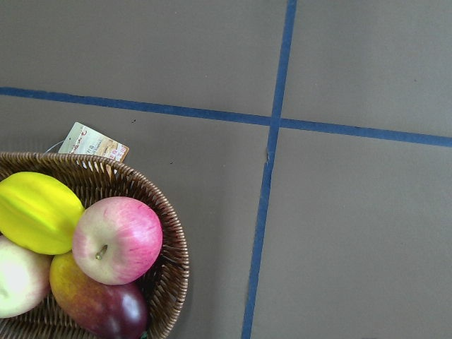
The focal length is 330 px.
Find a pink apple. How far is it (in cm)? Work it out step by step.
Position in the image: (118, 236)
Opposite edges: (97, 280), (137, 199)
Size in the image = sqrt((137 - 97)**2 + (280 - 199)**2) = 90 px
Real size ~ 8.1 cm
Depth = focal length * real size / size in the image = 330 * 8.1 / 90 = 29.7 cm
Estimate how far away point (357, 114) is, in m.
0.350
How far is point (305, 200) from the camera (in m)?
0.356
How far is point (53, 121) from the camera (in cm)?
38.2
